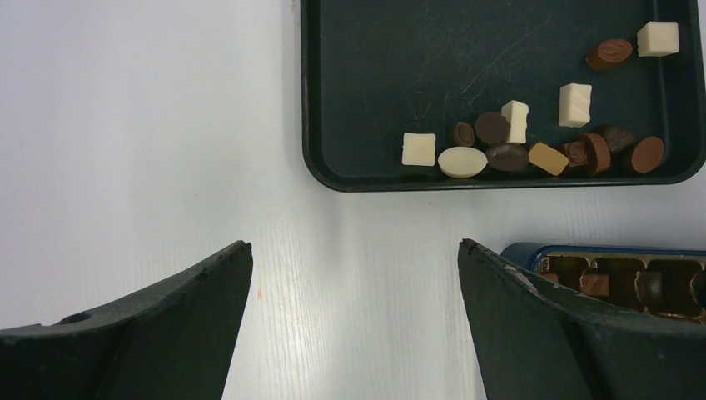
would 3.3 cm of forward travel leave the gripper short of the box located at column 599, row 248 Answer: Yes
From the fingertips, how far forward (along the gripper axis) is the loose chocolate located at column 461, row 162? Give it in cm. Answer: Approximately 13.7 cm.
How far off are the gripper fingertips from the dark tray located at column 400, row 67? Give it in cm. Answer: About 22.9 cm from the dark tray located at column 400, row 67.
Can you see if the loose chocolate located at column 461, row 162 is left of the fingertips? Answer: No
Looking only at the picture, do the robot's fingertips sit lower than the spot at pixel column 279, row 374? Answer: No.
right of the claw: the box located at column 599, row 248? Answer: Yes
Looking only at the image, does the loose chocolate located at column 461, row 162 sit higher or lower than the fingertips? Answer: The loose chocolate located at column 461, row 162 is higher in the image.
